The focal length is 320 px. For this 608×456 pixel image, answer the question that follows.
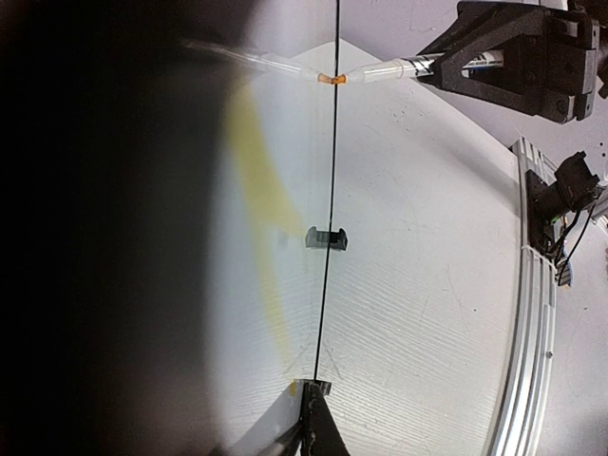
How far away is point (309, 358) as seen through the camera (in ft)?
0.972

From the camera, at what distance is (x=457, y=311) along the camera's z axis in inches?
14.23

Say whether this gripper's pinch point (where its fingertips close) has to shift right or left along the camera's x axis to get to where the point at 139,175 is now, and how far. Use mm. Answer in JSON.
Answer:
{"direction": "left", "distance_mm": 85}

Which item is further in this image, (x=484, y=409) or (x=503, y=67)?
(x=484, y=409)

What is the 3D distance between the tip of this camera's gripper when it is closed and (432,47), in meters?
0.164

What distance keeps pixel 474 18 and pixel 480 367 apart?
0.380m

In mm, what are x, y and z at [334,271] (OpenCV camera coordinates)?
(42, 52, 341)

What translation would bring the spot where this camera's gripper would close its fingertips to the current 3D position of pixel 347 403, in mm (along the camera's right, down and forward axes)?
(50, 127, 189)

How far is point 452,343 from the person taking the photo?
340 mm

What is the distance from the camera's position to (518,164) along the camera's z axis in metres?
0.557

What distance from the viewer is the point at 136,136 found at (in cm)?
15.6

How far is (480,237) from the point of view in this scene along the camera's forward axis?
42.8cm

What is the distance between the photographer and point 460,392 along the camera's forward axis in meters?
0.314

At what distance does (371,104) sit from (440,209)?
7.77 inches

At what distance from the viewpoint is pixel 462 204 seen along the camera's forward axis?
0.446m

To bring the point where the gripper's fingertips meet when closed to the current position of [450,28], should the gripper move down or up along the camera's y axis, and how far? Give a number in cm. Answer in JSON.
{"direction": "up", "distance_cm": 15.6}

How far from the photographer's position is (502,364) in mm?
344

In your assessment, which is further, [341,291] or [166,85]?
[341,291]

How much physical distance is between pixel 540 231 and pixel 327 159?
41.1cm

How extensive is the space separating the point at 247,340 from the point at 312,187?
0.629 feet

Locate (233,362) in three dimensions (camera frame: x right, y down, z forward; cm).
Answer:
(-5.2, 11.6, 24.7)

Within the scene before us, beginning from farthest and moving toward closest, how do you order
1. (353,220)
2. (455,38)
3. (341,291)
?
(353,220), (341,291), (455,38)

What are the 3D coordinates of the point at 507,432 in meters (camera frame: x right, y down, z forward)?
(0.274, 0.272, 0.293)

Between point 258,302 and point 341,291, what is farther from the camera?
point 341,291

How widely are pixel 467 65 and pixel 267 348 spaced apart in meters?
0.267

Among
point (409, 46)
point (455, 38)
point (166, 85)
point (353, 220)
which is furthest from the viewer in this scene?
point (409, 46)

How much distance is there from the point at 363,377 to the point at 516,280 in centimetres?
30.1
